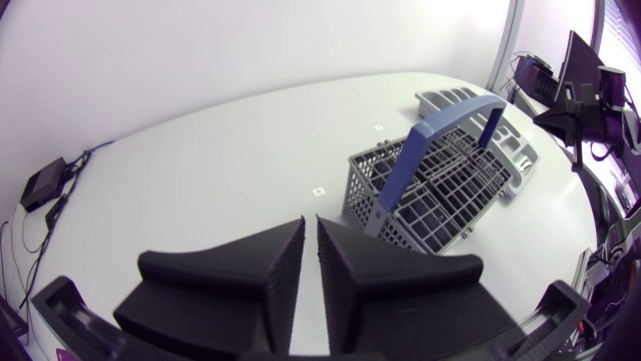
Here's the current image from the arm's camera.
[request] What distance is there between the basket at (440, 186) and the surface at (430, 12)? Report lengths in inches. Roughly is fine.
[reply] 31
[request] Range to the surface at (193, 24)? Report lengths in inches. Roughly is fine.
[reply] 16
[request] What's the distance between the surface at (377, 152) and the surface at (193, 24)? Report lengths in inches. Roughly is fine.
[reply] 19
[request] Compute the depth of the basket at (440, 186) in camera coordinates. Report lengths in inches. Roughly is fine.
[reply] 9
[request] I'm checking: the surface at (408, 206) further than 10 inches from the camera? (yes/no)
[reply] No.
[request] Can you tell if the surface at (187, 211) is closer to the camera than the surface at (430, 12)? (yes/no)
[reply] Yes.
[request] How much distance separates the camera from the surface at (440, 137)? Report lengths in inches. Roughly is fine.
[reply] 11
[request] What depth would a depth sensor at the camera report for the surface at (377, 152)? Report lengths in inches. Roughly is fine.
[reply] 11
